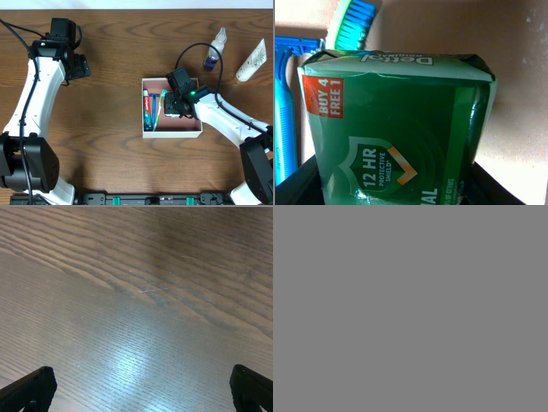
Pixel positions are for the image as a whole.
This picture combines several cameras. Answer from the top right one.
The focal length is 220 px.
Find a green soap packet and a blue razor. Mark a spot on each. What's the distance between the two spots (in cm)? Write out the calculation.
Green soap packet: at (394, 127), depth ≈ 5.9 cm
Blue razor: at (280, 113), depth ≈ 11.9 cm
Offset in the image plane ≈ 6.2 cm
Depth offset = 11.9 - 5.9 = 6.0 cm
Straight-line distance = √(offset in the image plane² + depth offset²) = √(6.2² + 6.0²) = 8.6 cm
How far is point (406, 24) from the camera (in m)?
0.116
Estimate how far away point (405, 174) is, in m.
0.063
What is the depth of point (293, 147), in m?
0.129
